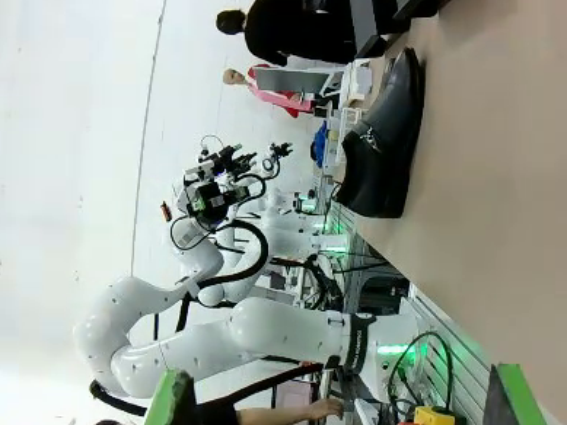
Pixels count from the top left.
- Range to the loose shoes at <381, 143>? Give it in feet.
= 2.5
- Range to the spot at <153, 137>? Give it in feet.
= 16.0
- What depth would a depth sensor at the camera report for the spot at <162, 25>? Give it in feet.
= 15.4
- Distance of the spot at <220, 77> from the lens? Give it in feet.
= 16.1
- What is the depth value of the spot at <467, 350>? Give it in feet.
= 2.6
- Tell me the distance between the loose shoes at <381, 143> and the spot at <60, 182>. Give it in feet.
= 14.7
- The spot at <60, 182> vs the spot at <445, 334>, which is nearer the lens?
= spot at <445, 334>
